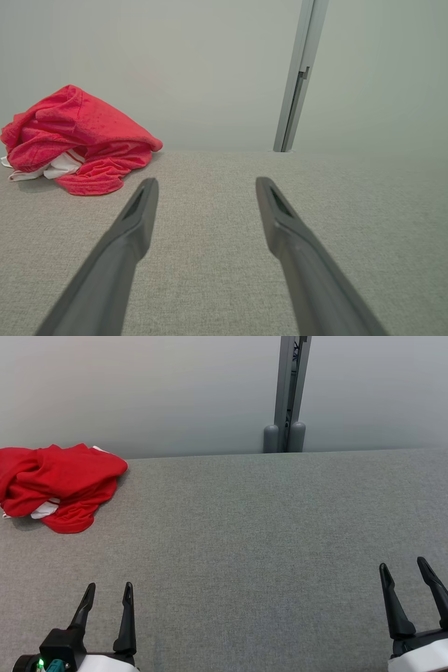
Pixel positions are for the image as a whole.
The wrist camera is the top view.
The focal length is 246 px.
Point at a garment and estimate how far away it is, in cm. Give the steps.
Location: (78, 140)
Opposite edges: (21, 112), (121, 187)
Size in pixels = √((121 - 21)² + (187 - 112)²) = 125 px
True size ≈ 16.3 cm
Distance = focal length · true size / size in pixels = 246 · 16.3 / 125 = 32.1 cm
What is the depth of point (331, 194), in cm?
35.5
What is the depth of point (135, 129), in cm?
37.8
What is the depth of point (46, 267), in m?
0.225
